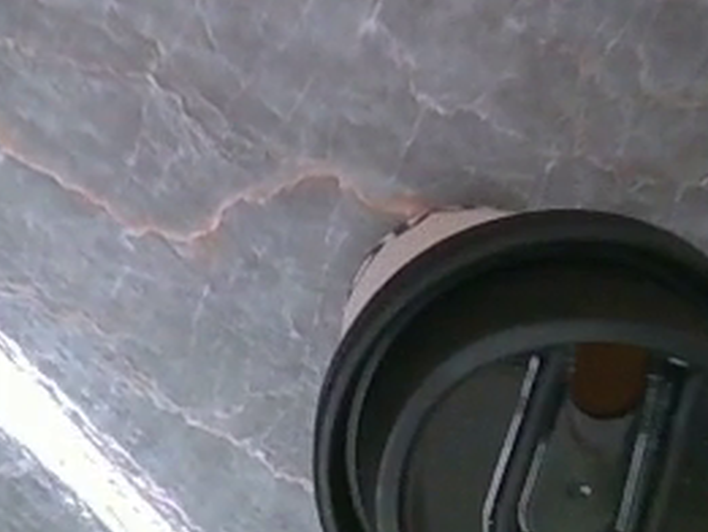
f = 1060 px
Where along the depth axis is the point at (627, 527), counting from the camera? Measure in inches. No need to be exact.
7
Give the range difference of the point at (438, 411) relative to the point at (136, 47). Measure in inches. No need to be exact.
-4
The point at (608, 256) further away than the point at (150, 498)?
No
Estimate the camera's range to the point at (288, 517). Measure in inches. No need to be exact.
12
